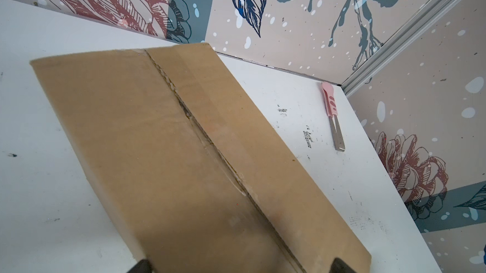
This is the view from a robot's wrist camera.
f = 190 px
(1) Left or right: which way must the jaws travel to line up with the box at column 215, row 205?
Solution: Left
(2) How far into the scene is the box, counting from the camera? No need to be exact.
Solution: 116 mm
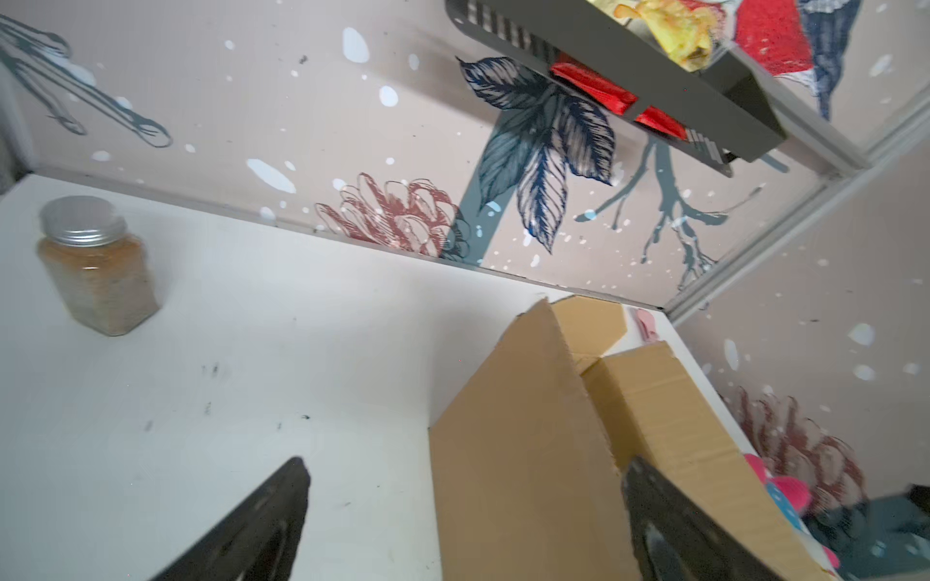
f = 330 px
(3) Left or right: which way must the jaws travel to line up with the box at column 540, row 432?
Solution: Right
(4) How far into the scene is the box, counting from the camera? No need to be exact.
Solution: 214 mm
